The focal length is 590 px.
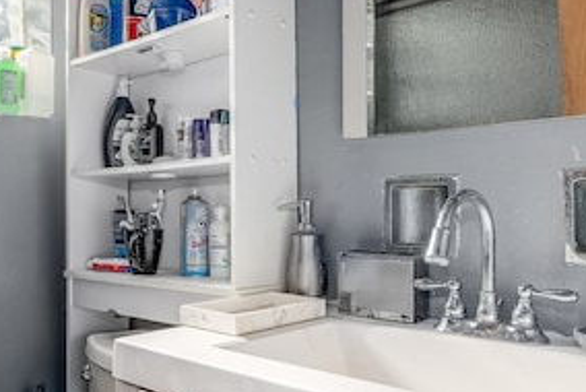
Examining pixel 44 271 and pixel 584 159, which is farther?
pixel 44 271

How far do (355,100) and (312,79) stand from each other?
127mm

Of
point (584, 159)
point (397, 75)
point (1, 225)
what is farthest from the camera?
point (1, 225)

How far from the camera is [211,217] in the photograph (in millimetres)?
1310

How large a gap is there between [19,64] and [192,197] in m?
0.64

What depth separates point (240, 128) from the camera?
116cm

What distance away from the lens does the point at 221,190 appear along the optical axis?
4.59 feet

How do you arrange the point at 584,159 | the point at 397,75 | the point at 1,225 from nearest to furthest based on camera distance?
1. the point at 584,159
2. the point at 397,75
3. the point at 1,225

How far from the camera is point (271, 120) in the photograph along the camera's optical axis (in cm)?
123

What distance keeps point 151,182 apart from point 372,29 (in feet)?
2.30

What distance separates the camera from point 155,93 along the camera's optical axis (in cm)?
155

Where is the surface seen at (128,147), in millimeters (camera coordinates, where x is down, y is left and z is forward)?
(-123, 421, 1462)

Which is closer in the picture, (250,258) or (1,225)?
(250,258)

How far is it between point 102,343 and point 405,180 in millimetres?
784

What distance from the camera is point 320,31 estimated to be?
127 cm

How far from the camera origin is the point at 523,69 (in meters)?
1.04

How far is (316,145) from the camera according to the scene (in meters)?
1.27

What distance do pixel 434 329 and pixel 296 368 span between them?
346mm

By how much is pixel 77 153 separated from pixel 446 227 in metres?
0.96

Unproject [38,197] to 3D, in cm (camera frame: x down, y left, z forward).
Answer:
(0, 69, 151)

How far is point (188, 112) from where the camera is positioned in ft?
4.82

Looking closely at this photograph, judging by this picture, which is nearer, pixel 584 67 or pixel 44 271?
pixel 584 67

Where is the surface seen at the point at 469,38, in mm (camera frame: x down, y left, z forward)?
(-271, -293, 1096)
